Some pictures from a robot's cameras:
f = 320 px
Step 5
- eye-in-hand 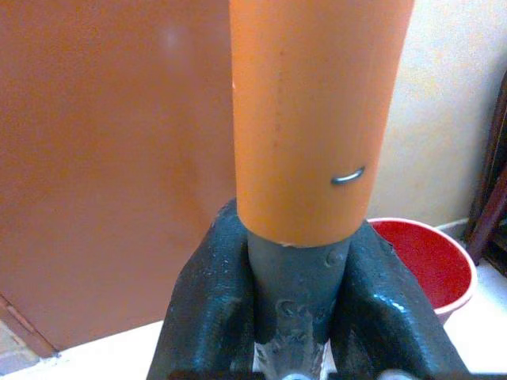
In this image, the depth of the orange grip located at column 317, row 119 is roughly 53 millimeters.
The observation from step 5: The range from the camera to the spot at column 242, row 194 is 59 millimeters.
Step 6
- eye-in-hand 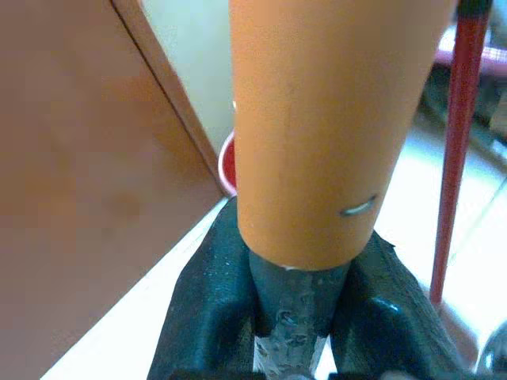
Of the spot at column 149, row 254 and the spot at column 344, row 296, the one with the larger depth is the spot at column 149, row 254.
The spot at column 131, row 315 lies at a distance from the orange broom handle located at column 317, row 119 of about 909 millimeters.
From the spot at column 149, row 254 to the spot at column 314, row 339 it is 908 millimeters.
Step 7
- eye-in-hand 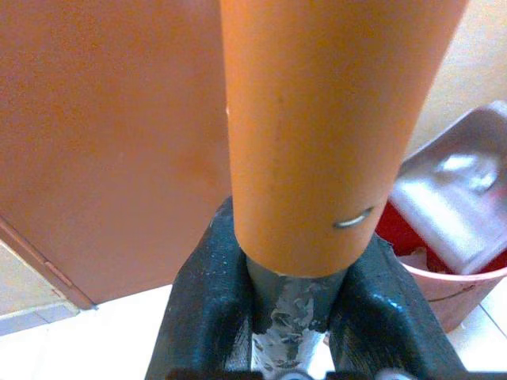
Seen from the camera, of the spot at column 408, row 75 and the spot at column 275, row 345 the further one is the spot at column 275, row 345.
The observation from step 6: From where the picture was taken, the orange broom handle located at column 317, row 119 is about 50 millimeters away.
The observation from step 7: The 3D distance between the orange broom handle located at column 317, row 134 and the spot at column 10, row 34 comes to 583 millimeters.
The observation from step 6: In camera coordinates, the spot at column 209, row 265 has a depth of 64 millimeters.
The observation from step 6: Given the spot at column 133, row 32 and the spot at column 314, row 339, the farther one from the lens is the spot at column 133, row 32.
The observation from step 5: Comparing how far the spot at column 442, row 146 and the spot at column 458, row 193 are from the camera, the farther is the spot at column 458, row 193.
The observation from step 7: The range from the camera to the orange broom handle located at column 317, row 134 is 50 millimeters.
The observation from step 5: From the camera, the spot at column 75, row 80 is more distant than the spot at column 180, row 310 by 460 millimeters.
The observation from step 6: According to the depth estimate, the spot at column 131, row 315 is 828 millimeters from the camera.
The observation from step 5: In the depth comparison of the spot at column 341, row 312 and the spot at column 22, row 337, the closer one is the spot at column 341, row 312.
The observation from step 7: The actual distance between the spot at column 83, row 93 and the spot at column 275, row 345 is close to 578 millimeters.
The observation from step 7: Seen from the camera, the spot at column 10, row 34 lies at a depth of 454 millimeters.
